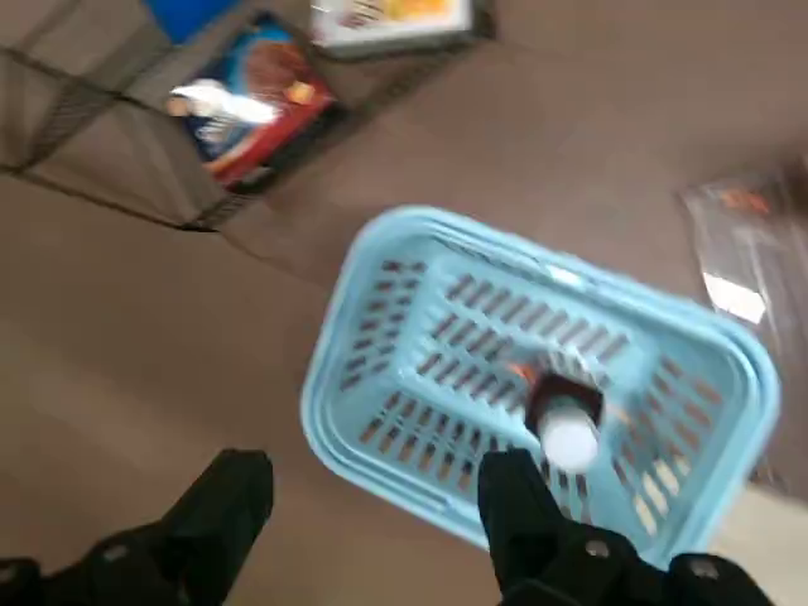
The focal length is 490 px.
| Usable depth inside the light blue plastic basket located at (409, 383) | 0.179 m |
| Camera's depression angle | 75° |
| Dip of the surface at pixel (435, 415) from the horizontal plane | 86° |
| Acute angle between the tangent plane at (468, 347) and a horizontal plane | 1° |
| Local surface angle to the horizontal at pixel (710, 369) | 85° |
